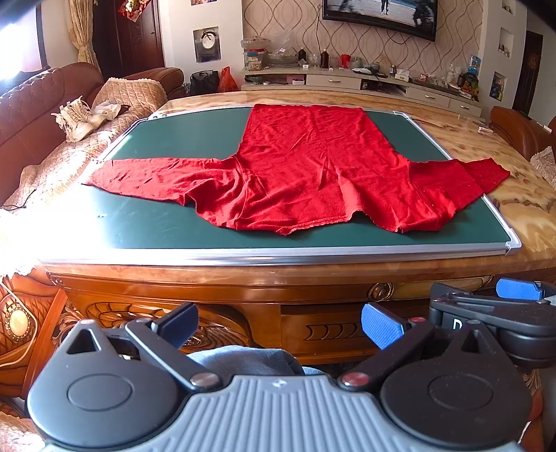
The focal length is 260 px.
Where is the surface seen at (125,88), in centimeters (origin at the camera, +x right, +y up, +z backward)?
(-94.4, 92.6, -115.6)

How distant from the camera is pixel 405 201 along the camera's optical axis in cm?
36.9

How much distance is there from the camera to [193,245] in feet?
1.042

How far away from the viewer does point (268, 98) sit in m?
0.810

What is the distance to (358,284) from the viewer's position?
0.335 metres

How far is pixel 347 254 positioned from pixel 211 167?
0.285 metres

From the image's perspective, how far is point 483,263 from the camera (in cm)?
30.8

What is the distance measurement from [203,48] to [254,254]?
2.466 m

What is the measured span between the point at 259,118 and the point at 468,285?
603 mm

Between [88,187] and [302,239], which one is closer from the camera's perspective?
[302,239]

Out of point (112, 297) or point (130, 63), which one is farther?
point (130, 63)

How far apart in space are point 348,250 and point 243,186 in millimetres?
192

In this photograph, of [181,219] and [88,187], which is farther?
[88,187]

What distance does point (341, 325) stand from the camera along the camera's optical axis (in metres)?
0.441

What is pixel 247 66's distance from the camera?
6.041 feet

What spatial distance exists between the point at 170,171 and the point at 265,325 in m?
0.333

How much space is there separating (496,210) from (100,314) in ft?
2.738

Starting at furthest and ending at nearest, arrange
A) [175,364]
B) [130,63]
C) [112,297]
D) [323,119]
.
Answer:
[130,63], [323,119], [112,297], [175,364]

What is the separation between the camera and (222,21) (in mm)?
1647

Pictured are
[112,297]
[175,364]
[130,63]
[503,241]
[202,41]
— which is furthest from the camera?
[130,63]

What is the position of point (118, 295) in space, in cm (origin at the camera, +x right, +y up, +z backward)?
(-27.8, -9.3, -37.1)

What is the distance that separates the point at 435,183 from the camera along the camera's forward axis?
412 millimetres

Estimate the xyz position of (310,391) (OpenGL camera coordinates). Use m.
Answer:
(0.007, -0.036, -0.055)
